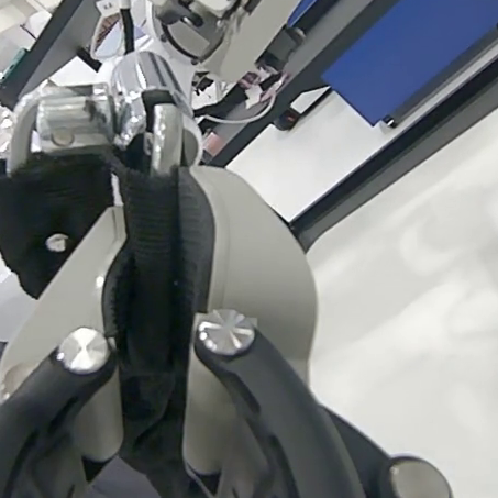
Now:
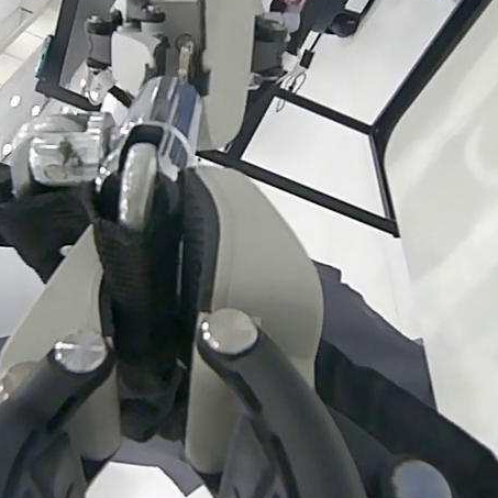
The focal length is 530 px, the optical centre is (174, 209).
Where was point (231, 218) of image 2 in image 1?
moved
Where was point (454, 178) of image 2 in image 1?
[361, 301]
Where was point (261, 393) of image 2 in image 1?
on the gripper
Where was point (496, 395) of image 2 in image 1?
out of view
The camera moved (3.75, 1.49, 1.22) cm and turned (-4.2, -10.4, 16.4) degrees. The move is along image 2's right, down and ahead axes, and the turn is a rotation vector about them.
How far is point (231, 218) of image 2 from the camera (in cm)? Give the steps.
Same point in image 1: it moved, so can't triangulate
Depth by eye ≈ 10.2 cm
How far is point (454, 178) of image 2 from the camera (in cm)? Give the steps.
Same point in image 1: (361, 301)
Lens distortion: too large to triangulate
Depth by eye ≈ 48.5 cm
